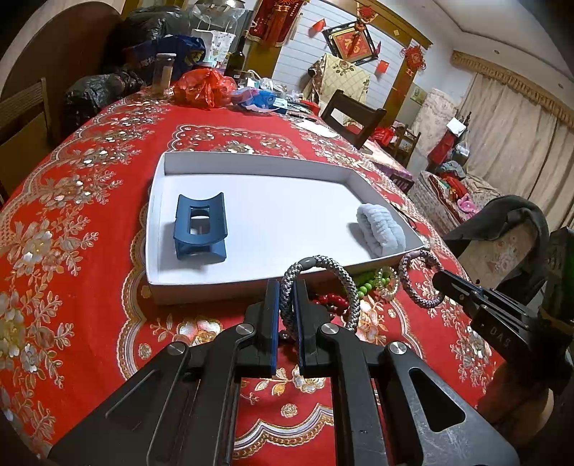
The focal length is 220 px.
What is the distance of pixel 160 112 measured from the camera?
475 millimetres

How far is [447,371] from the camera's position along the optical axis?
0.169 m

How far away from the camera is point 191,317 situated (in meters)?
0.156

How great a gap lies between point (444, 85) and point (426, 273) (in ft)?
14.077

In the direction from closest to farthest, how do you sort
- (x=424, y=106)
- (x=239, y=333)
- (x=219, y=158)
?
1. (x=239, y=333)
2. (x=219, y=158)
3. (x=424, y=106)

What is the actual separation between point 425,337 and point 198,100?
2.557 feet

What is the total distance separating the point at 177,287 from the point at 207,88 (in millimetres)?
677

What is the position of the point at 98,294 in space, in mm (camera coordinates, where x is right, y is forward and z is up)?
(-158, 134, -50)

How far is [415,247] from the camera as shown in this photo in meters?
0.295

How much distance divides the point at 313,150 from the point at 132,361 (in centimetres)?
54.0

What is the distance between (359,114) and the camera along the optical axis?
80.0 cm

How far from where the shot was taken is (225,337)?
7.1 cm

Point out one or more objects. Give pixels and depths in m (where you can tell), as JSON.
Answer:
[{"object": "white tray", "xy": [215, 287], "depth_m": 0.150}, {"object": "pale blue scrunchie", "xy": [380, 229], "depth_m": 0.274}, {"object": "grey braided bracelet", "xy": [337, 273]}]

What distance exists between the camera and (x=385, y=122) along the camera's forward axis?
2.919 metres

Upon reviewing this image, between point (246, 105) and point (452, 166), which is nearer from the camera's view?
point (246, 105)

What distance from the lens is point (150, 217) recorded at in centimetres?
17.7

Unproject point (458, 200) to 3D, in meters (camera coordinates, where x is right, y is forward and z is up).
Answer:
(2.214, 2.133, 0.439)

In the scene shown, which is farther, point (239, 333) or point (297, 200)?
point (297, 200)
